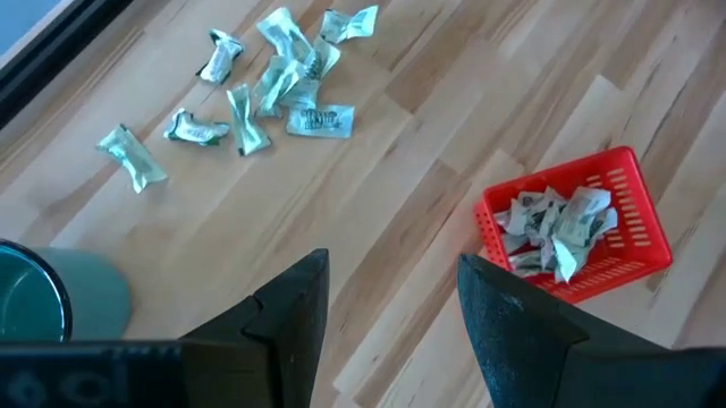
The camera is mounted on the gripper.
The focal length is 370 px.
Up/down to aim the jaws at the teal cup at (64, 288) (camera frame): down
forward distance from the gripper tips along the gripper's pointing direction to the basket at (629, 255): 0.220 metres
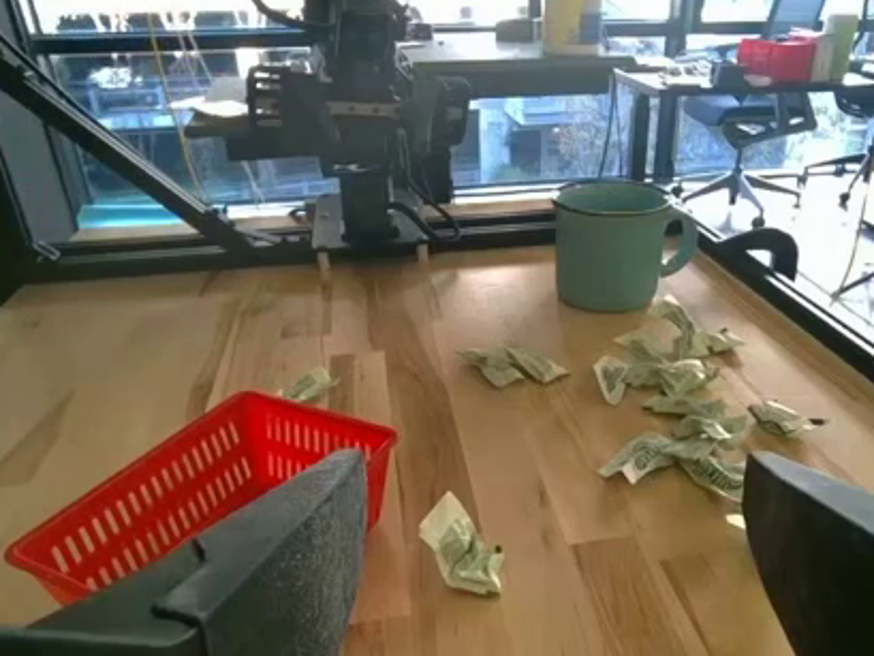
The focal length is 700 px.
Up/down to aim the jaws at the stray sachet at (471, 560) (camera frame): down
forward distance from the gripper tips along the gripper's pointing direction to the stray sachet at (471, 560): 0.218 metres
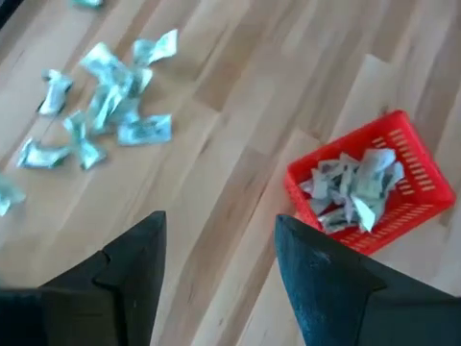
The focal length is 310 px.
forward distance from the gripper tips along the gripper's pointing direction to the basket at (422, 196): 0.226 metres
